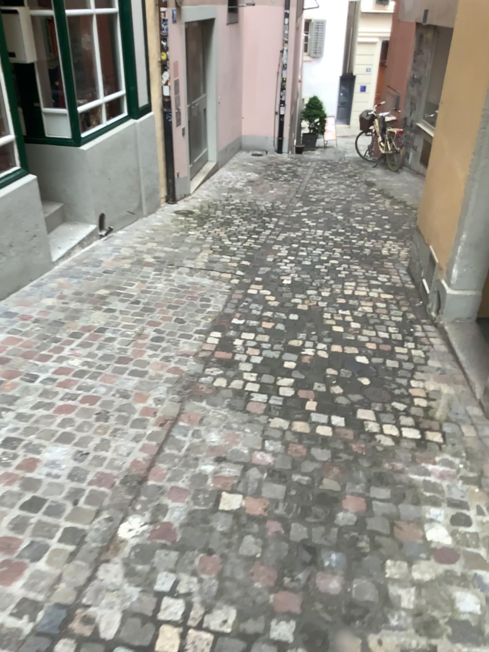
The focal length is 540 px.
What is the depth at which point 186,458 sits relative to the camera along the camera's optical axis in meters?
2.42

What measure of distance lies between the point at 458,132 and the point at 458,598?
2960 millimetres

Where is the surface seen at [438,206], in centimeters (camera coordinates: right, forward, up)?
(140, 387, 81)

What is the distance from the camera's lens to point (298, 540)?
2020mm

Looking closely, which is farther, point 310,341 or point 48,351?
point 310,341

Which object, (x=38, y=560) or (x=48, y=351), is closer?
(x=38, y=560)

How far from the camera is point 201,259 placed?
4.91 meters

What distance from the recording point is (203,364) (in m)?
3.20

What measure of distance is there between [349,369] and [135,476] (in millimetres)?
1514

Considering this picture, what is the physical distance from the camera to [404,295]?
4352mm

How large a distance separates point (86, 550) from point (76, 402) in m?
0.94

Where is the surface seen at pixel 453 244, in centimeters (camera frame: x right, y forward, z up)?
(143, 368, 51)

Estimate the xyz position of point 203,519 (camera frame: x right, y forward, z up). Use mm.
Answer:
(-155, 2096, -781)

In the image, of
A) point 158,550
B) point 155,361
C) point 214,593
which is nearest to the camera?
point 214,593

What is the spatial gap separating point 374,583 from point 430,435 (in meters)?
1.02

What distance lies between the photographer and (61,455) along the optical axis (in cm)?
237

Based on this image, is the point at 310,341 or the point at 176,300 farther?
the point at 176,300

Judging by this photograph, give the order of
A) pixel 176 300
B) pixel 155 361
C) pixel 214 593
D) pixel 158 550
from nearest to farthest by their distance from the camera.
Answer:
pixel 214 593 < pixel 158 550 < pixel 155 361 < pixel 176 300

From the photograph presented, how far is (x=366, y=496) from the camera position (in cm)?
226

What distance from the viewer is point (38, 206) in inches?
165

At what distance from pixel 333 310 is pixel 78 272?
206cm

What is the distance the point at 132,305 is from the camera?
3.88 m

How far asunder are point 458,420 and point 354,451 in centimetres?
67
